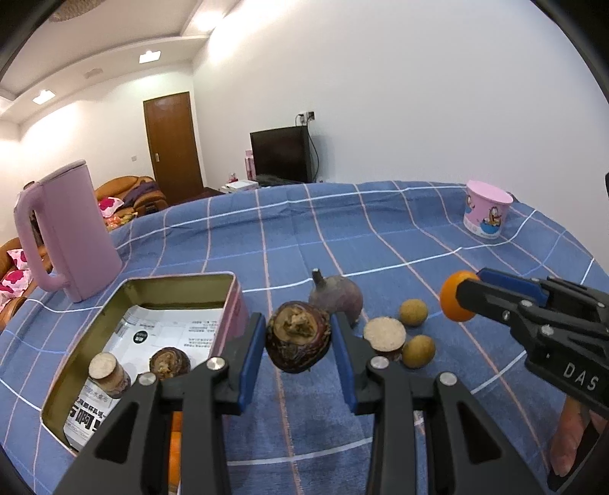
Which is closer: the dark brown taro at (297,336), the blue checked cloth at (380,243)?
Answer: the dark brown taro
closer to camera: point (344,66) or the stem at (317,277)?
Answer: the stem at (317,277)
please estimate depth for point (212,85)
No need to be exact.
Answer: 246 centimeters
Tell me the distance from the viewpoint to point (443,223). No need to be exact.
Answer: 38 centimeters
